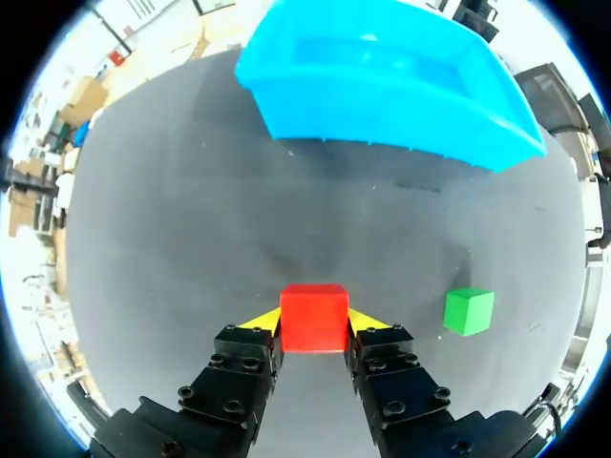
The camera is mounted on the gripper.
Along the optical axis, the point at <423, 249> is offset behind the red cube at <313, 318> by 0.031 m.
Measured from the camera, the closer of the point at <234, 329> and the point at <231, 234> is the point at <234, 329>.
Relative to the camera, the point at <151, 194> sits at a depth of 0.137 m.
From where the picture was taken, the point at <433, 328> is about 0.128 m away.
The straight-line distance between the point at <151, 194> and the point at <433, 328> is 0.269 m.
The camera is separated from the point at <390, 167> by 0.136 m.
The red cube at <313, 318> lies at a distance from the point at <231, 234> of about 0.080 m.
